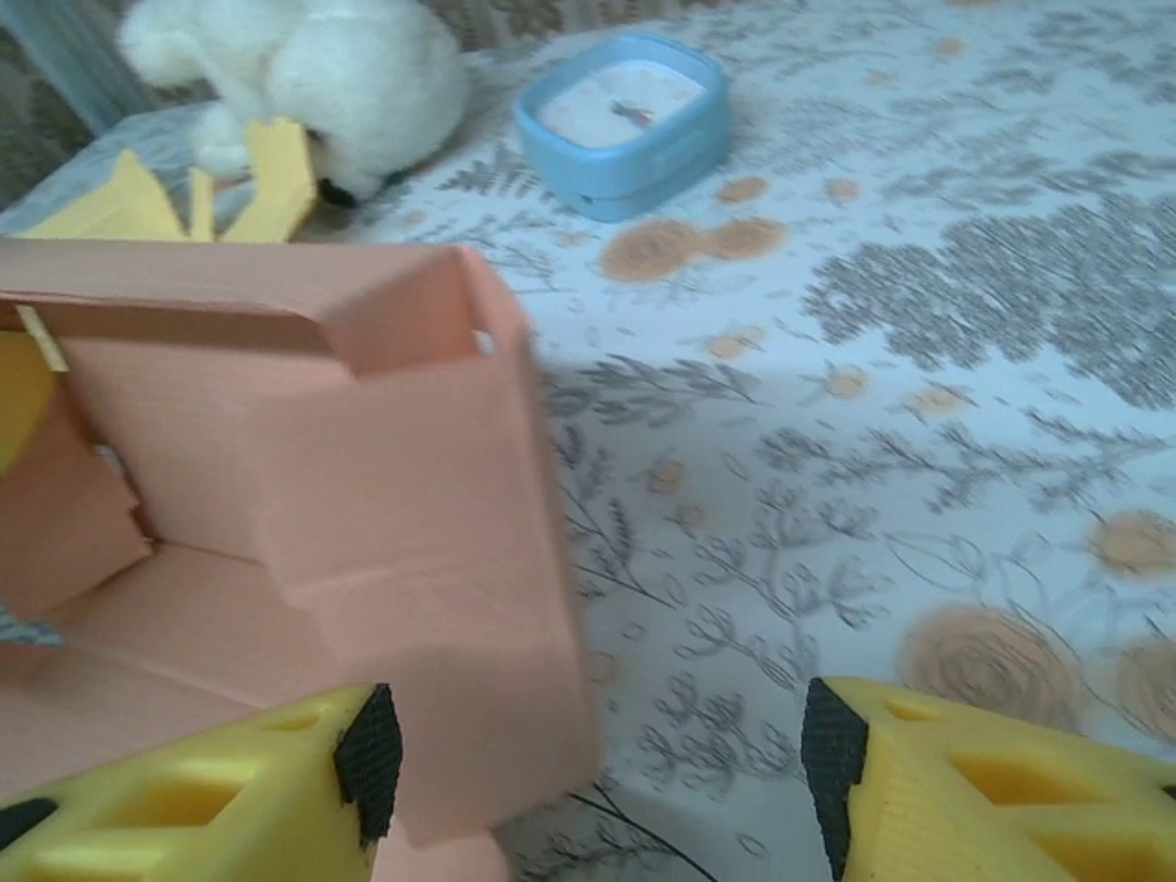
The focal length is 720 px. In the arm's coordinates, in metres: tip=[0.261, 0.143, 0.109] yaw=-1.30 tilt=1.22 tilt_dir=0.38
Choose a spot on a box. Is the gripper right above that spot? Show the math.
Box: at (350, 441)
Going straight down, the gripper lands at: (718, 880)
Gap right in the picture ≈ -0.026 m
Gap up in the picture ≈ 0.028 m
Picture right, in the arm's axes = (cos(yaw), sin(yaw)) = (cos(-1.30), sin(-1.30)) = (0.267, -0.964)
Picture up, in the arm's axes = (-sin(yaw), cos(yaw)) = (0.964, 0.267)
Move = gap right × picture right + gap up × picture up = -0.026 × (0.267, -0.964) + 0.028 × (0.964, 0.267) = (0.020, 0.033) m
New position = tip + move = (0.261, 0.143) + (0.020, 0.033) = (0.281, 0.176) m
Length of the move = √(0.020² + 0.033²) = 0.039 m
Lined up (within 0.02 m)? 0.039 ≥ 0.02, so no
